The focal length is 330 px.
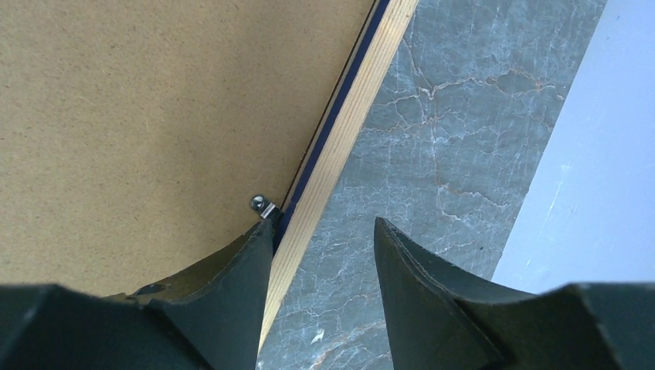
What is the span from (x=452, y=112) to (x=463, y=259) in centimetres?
12.6

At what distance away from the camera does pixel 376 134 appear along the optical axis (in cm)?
18.6

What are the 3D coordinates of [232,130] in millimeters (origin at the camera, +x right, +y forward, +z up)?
(-39, 137, 23)

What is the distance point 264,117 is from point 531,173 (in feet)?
0.865

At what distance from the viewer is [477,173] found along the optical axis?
0.824ft

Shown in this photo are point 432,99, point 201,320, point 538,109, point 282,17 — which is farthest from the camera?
point 538,109

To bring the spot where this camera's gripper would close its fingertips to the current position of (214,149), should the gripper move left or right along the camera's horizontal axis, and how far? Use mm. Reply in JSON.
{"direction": "left", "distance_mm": 44}

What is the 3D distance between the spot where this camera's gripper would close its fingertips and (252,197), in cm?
3.4

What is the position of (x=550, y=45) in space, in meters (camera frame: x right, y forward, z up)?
(0.175, 0.258, 0.110)

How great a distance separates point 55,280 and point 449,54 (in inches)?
8.69

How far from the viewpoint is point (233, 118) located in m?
0.136

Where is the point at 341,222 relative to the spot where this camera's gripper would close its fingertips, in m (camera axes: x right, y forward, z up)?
(0.010, 0.041, -0.003)

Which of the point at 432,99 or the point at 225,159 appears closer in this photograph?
the point at 225,159

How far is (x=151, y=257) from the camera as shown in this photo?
0.134 meters

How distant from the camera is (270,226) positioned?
0.453ft

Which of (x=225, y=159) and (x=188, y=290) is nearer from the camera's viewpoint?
(x=188, y=290)

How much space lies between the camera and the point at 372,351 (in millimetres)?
241

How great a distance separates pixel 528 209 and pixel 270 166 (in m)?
0.273

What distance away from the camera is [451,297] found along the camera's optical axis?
0.204 ft

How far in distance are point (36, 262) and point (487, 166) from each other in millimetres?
269

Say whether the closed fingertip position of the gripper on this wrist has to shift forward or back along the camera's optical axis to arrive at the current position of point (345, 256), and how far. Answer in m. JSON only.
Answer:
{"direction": "forward", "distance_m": 0.050}

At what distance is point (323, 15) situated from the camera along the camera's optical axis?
146 mm

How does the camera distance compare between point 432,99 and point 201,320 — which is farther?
point 432,99

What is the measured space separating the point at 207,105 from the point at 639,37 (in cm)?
39.2

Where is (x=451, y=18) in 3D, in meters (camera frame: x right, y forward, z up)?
(0.073, 0.193, 0.098)

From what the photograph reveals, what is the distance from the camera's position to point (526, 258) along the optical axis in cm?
33.9

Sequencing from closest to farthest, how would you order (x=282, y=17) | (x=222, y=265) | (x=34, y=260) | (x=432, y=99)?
1. (x=222, y=265)
2. (x=34, y=260)
3. (x=282, y=17)
4. (x=432, y=99)
